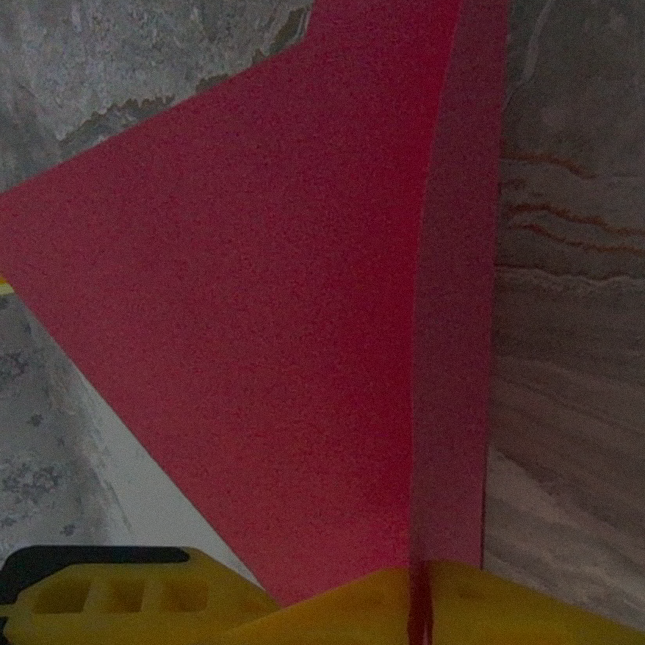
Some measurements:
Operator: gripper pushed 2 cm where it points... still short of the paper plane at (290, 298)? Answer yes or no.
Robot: yes
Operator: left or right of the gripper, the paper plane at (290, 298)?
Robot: left
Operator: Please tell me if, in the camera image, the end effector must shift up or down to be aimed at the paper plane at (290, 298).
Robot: up
